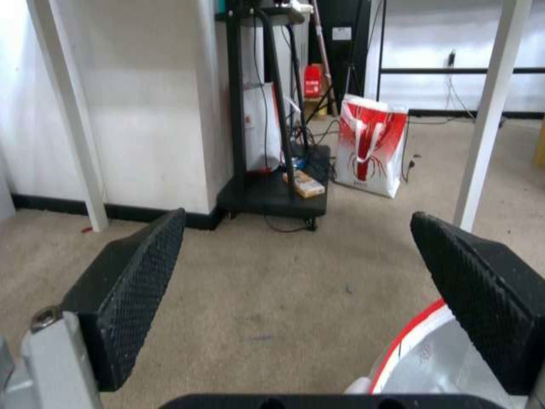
Query: Depth-wise, which is further back, the point at (102, 121) or the point at (360, 184)?
Result: point at (360, 184)
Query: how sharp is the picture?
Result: a bit soft and grainy
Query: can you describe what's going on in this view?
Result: two dark, textured gripper fingers reach in over a beige floor, with part of a round white object with a red rim at the lower right. further back there's a black wheeled stand with cables around it, a printed shopping bag and white walls with dark trim along the bottom.
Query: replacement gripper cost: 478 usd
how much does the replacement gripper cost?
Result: 478 usd
Query: How much distance separates the camera from the red-and-white bag @ (369, 148)? Use inches.
Result: 46.5
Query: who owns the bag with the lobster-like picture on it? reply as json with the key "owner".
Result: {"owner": "can't tell from the photo"}
Query: From where this photo was taken, how far away is the point at (214, 24)? Use inches.
Result: 37.1
Query: What is the distance between the red-and-white bag @ (369, 148) and the point at (177, 184), measured point to point? Use inches.
Result: 31.0
